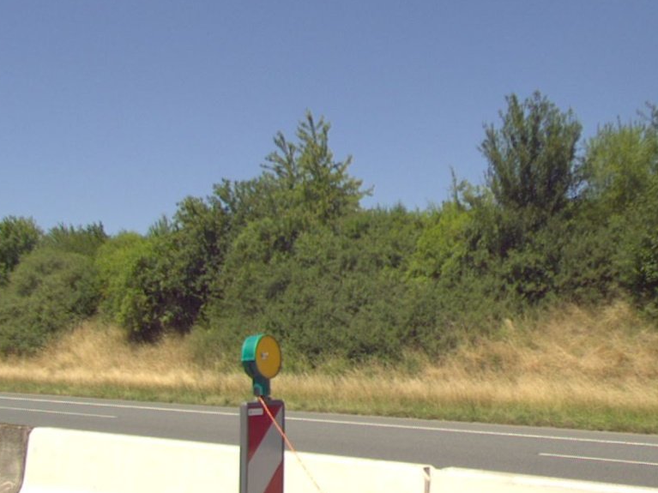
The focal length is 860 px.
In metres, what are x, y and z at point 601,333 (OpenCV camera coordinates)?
(8.98, 2.79, 27.84)

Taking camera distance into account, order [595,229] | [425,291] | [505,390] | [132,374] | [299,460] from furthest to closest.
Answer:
[132,374] > [595,229] > [425,291] > [505,390] > [299,460]

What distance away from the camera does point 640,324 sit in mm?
27341

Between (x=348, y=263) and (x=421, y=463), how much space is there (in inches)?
880

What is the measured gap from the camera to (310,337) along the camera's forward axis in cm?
3242

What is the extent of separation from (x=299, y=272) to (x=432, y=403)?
1309 cm

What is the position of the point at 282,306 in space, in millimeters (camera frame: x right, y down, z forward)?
(-1907, 2459, 35743)

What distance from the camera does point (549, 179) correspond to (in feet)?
108

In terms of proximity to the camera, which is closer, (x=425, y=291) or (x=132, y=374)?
(x=425, y=291)

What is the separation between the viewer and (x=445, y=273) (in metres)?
32.2

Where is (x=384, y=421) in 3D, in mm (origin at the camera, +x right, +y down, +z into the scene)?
(1609, 4845, 24049)

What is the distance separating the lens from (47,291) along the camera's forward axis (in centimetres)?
4928

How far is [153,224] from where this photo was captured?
175 feet

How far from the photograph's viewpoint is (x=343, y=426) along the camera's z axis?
21.1m

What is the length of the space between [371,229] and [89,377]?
1539 cm

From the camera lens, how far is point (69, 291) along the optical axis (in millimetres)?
49883

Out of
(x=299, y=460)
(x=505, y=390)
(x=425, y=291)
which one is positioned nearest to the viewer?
(x=299, y=460)

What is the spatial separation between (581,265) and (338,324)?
911cm

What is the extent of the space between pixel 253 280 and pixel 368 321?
7.77m

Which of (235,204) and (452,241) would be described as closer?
(452,241)

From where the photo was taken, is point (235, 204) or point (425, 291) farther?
point (235, 204)

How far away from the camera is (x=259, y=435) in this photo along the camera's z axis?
17877 mm

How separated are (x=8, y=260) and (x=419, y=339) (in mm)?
34456
